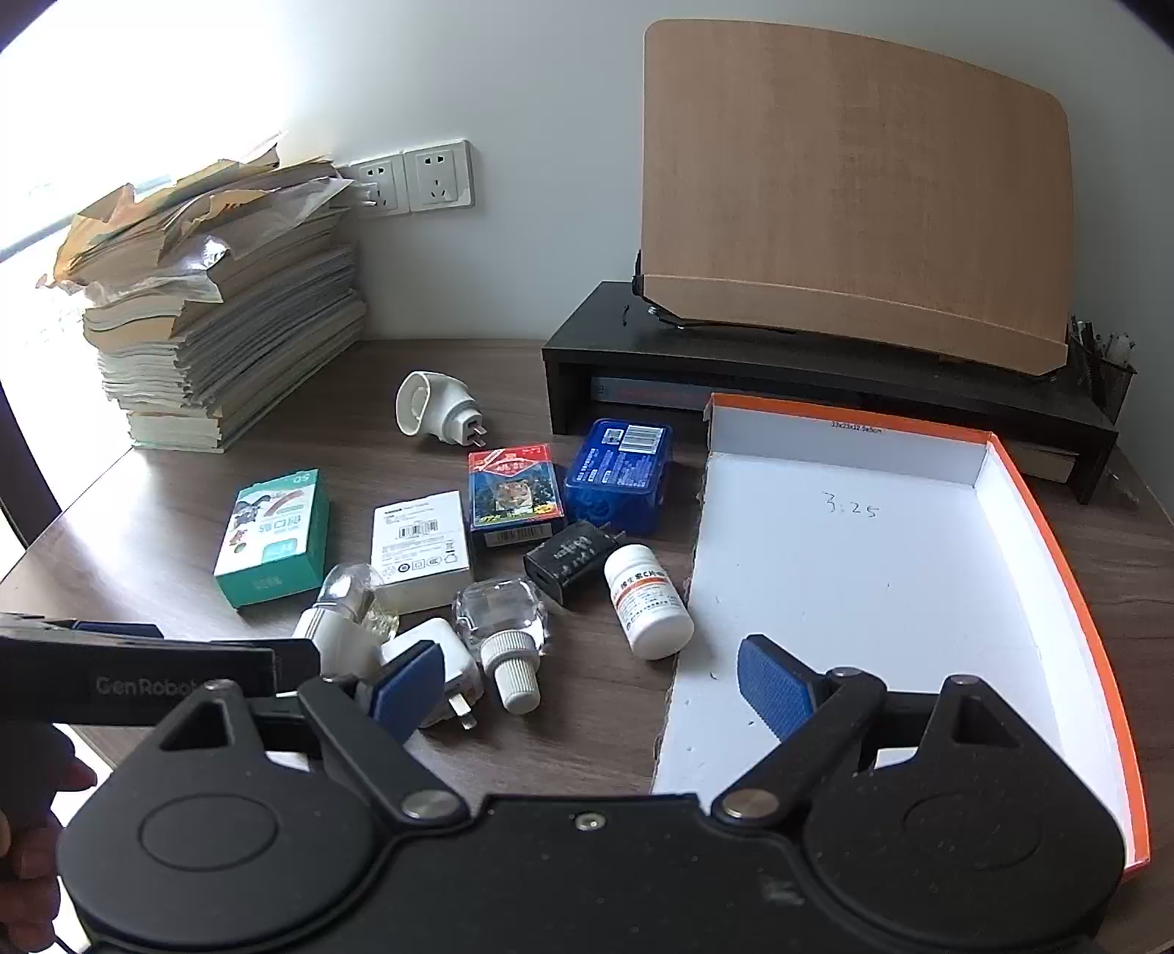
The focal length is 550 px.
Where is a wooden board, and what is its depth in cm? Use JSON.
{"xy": [837, 183], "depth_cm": 34.2}
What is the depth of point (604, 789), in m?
0.22
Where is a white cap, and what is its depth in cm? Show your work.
Location: (507, 654)
Endpoints: (501, 632), (528, 712)
Span in the image = √((528 - 501)² + (712 - 632)²) = 84 px
Actual span ≈ 3.9 cm
Depth = focal length · actual span / span in the image = 550 · 3.9 / 84 = 25.5 cm
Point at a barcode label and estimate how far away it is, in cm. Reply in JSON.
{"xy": [637, 439], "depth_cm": 37.3}
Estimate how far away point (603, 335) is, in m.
0.41
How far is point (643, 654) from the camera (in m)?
0.26
